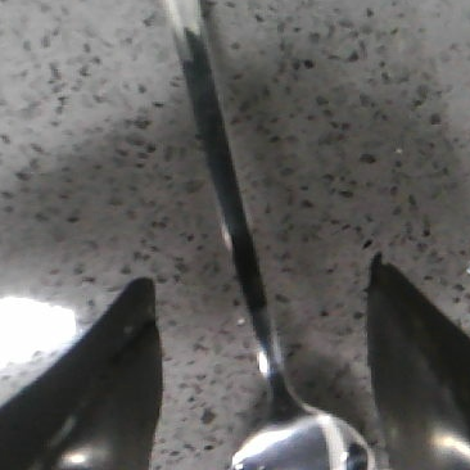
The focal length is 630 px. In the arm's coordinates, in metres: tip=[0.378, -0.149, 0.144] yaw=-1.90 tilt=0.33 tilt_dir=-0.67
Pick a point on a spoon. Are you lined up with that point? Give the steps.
Spoon: pixel (301, 437)
Spot straight below the gripper: (250, 274)
Error right in the picture: about 0.012 m
Error up in the picture: about -0.040 m
Picture right, in the arm's axes = (cos(yaw), sin(yaw)) = (cos(-1.90), sin(-1.90)) = (-0.323, -0.946)
Picture up, in the arm's axes = (-sin(yaw), cos(yaw)) = (0.946, -0.323)
Move = error right * picture right + error up * picture up = 0.012 * (-0.323, -0.946) + (-0.040) * (0.946, -0.323) = (-0.042, 0.002) m
New position = tip + move = (0.378, -0.149) + (-0.042, 0.002) = (0.336, -0.147) m
Length of the move = sqrt((-0.042)^2 + 0.002^2) = 0.042 m
Lined up (within 0.02 m)? 0.042 >= 0.02, so no
